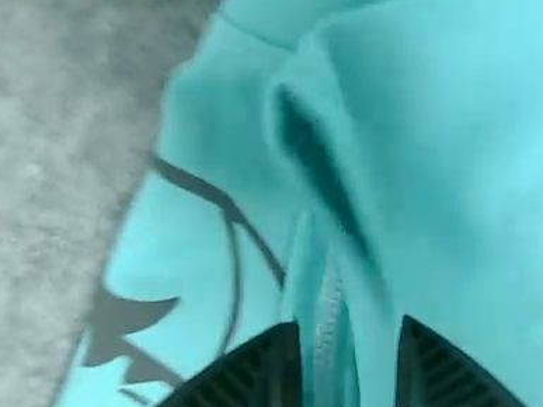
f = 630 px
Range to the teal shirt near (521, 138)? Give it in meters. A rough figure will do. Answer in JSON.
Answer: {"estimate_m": 0.14}
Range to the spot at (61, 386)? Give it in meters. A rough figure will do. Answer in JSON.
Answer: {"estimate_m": 0.19}
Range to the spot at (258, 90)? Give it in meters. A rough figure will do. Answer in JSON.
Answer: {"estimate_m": 0.15}
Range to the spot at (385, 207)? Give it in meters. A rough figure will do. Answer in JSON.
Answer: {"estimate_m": 0.15}
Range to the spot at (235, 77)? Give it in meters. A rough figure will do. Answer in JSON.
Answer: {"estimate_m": 0.15}
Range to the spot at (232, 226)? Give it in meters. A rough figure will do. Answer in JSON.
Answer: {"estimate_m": 0.17}
